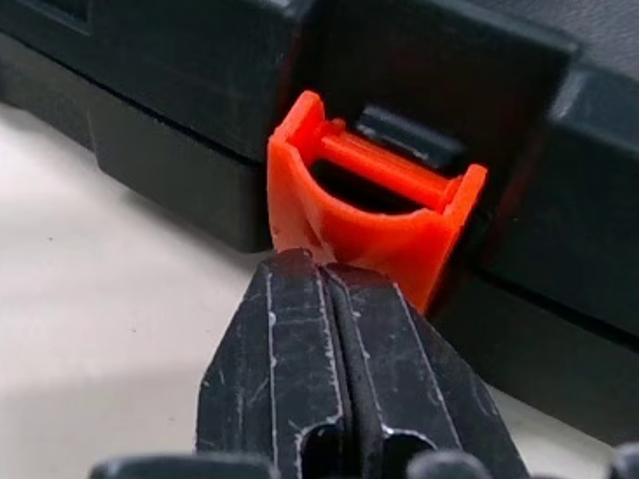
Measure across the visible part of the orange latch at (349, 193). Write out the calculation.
Actual size ≈ 2.7 cm
Edges: (269, 159), (456, 240)
Size in pixels = √((456 − 269)² + (240 − 159)²) = 204 px
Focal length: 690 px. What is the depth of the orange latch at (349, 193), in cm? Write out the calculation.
Distance from the camera = focal length × actual size ÷ size in pixels = 690 × 2.7 ÷ 204 = 9.1 cm
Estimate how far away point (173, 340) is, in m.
0.126
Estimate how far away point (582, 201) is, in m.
0.086
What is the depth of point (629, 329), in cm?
9.4
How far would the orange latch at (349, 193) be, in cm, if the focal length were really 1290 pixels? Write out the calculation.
Distance from the camera = focal length × actual size ÷ size in pixels = 1290 × 2.7 ÷ 204 = 17.1 cm
